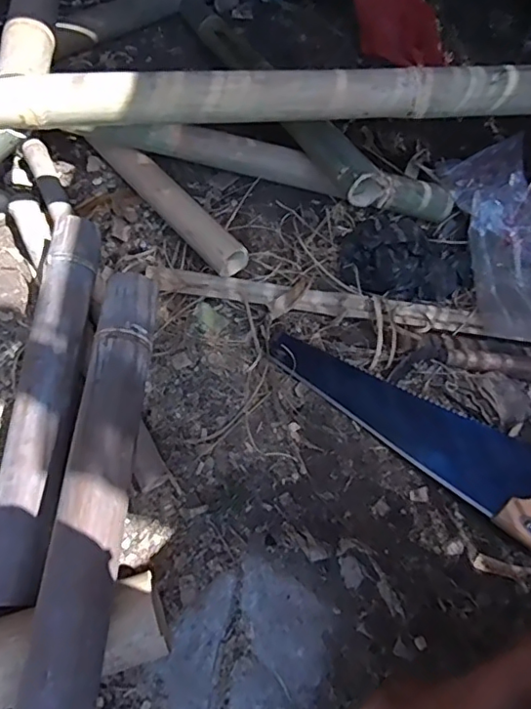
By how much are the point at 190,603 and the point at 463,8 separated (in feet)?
4.457

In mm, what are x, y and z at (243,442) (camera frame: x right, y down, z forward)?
(-29, 113, 739)

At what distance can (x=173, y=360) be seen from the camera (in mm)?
788

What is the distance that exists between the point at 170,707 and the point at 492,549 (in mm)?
403

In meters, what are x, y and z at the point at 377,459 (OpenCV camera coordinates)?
(0.146, 0.134, 0.741)

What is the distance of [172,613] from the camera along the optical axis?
630 millimetres

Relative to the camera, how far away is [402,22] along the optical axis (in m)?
1.045

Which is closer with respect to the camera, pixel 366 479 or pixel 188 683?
pixel 188 683

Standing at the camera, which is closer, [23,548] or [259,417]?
[23,548]

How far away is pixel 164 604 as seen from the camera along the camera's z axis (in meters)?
0.635

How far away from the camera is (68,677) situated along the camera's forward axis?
479 mm

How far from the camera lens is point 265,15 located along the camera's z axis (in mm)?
1255

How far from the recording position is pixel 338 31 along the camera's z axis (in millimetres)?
1129

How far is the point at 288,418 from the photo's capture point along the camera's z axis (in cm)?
76.2

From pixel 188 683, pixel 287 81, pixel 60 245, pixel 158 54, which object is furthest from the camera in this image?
pixel 158 54

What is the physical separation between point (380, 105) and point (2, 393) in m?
0.637

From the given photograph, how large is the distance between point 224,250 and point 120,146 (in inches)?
12.07

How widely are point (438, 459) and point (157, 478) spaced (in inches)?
14.01

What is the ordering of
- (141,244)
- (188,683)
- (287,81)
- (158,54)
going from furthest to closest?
(158,54) > (141,244) > (287,81) > (188,683)

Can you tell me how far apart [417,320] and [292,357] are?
0.201 m

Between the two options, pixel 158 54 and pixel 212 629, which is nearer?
pixel 212 629

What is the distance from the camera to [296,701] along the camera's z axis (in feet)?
1.959

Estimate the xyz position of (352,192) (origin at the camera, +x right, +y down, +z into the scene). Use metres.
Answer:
(0.127, -0.236, 0.791)
